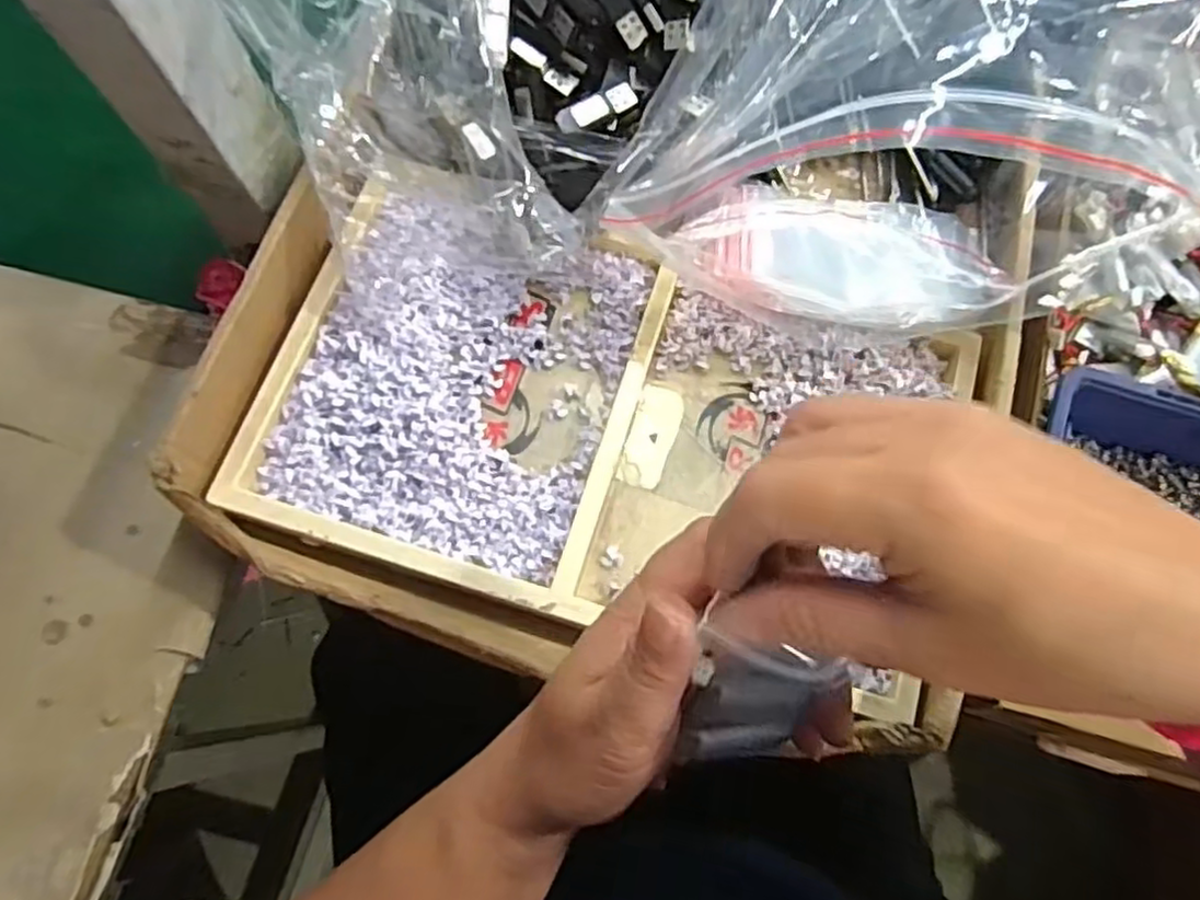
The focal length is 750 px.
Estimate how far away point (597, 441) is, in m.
0.349
